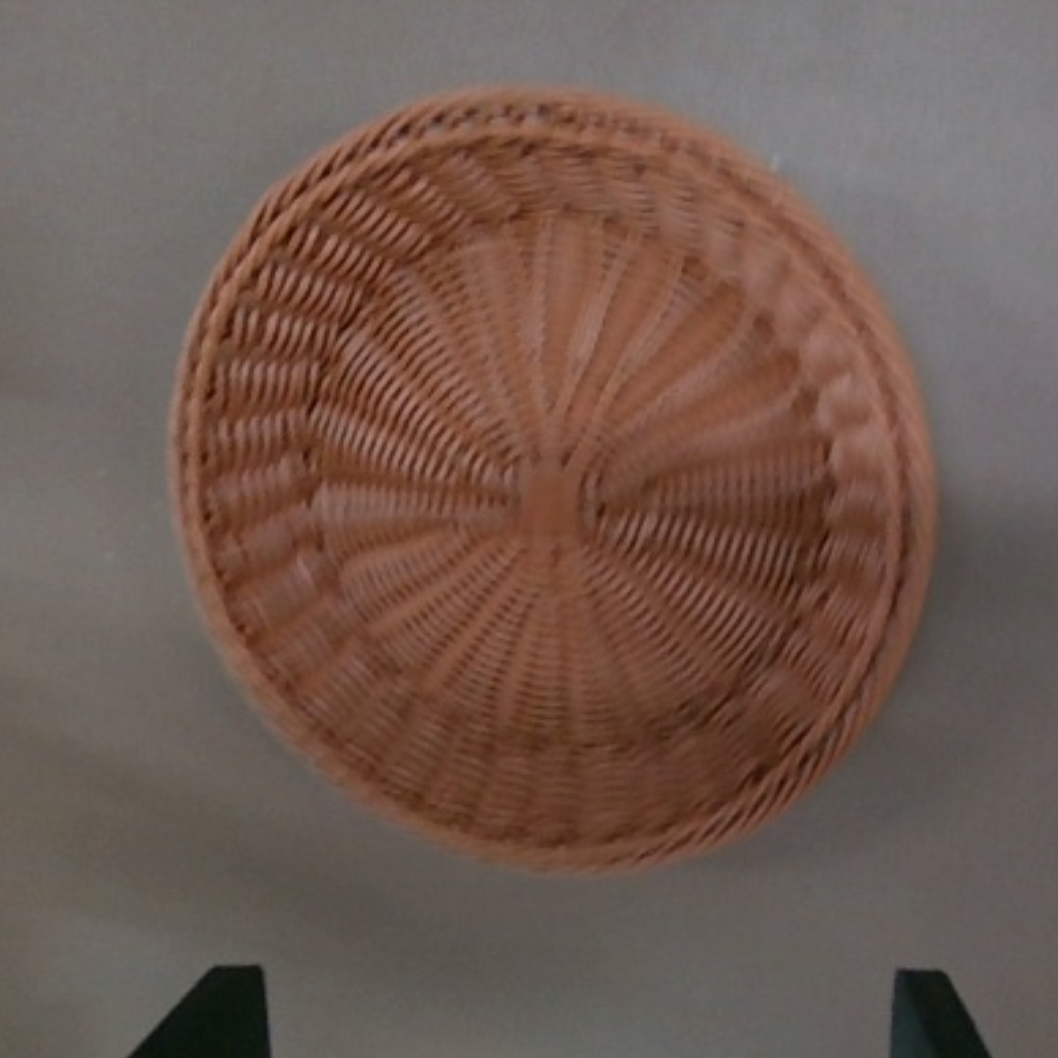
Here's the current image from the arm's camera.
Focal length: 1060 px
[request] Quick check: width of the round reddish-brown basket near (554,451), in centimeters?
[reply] 28.8 centimeters
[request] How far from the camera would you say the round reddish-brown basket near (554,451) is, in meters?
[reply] 0.423 meters
